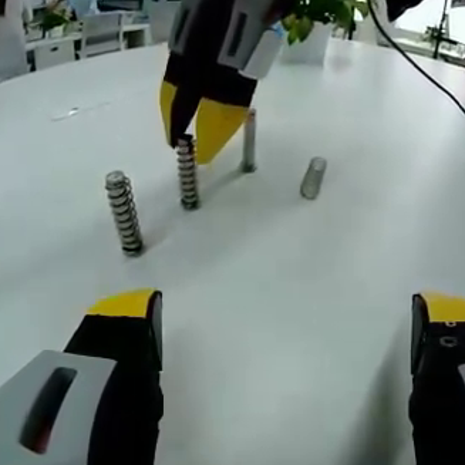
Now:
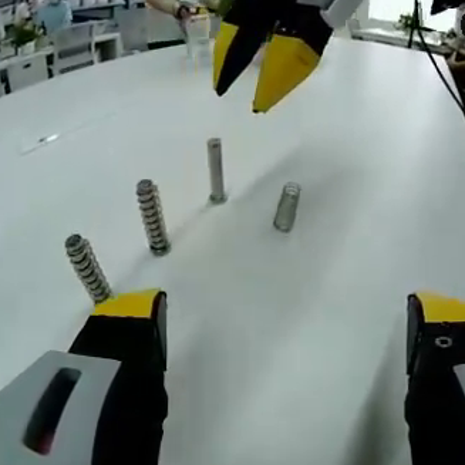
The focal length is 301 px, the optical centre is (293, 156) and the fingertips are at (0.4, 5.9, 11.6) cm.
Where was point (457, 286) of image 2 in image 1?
[462, 285]
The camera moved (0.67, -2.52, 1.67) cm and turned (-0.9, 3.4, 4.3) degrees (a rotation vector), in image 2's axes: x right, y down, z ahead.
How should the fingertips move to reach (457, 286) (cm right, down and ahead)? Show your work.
Same point in image 1: (462, 285)
Lens distortion: too large to triangulate
Estimated depth ≈ 18.1 cm
Right of the camera ≈ 11.9 cm
Down from the camera ≈ 9.5 cm
From the fingertips = (right, down, depth) - fingertips = (11.9, 9.5, 18.1) - (0.4, 5.9, 11.6) = (11.5, 3.6, 6.5) cm
Between the fingers? no
